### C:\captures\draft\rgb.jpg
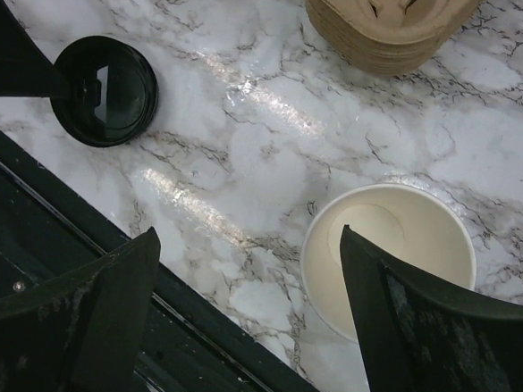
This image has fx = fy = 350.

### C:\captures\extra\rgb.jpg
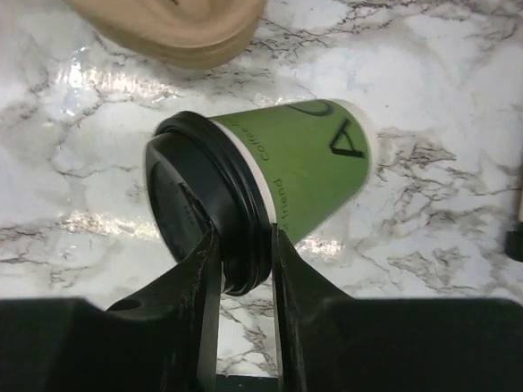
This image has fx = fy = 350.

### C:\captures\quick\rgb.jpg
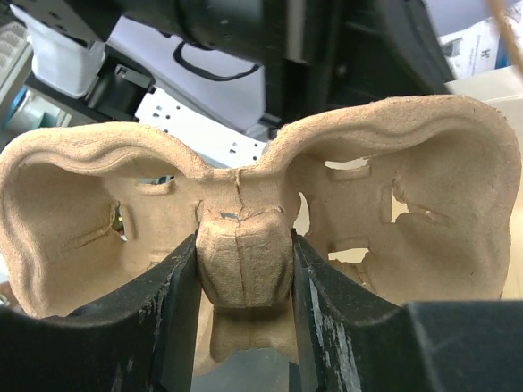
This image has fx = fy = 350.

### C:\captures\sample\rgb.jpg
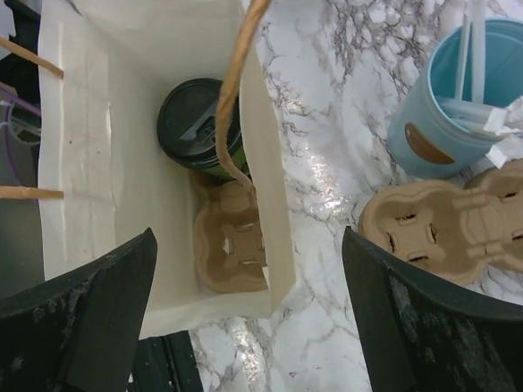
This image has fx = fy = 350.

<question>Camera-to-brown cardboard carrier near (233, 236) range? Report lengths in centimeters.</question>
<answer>43.9 centimetres</answer>
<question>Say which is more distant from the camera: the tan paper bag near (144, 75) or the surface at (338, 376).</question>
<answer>the surface at (338, 376)</answer>
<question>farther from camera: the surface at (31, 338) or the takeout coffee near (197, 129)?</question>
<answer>the takeout coffee near (197, 129)</answer>
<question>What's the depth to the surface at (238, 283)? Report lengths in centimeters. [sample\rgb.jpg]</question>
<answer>39.2 centimetres</answer>
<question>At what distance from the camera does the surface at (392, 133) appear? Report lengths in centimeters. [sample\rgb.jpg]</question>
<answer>41.1 centimetres</answer>
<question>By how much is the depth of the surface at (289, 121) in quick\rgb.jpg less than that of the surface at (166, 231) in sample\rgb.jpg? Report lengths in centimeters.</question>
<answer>15.1 centimetres</answer>
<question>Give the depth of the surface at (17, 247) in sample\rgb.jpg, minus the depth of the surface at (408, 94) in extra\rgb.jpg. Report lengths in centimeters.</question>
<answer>21.0 centimetres</answer>
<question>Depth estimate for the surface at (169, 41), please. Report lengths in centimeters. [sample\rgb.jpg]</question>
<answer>27.7 centimetres</answer>
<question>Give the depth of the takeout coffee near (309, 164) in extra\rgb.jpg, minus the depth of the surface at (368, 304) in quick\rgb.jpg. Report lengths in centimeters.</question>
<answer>9.1 centimetres</answer>
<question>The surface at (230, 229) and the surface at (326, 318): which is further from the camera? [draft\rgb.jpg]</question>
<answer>the surface at (230, 229)</answer>
